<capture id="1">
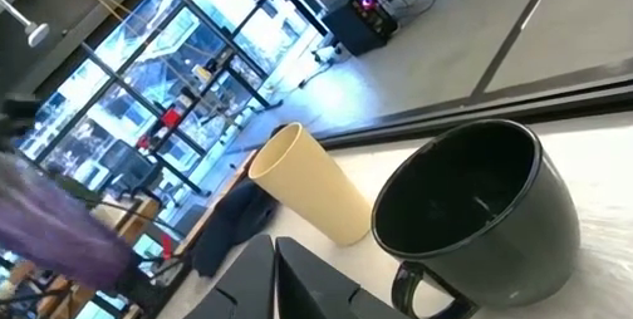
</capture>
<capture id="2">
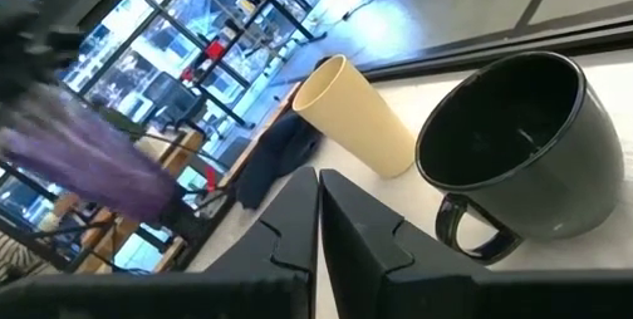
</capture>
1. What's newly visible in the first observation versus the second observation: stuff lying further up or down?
up
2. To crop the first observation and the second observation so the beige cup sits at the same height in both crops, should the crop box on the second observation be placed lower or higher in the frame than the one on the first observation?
higher
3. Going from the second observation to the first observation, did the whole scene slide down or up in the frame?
down
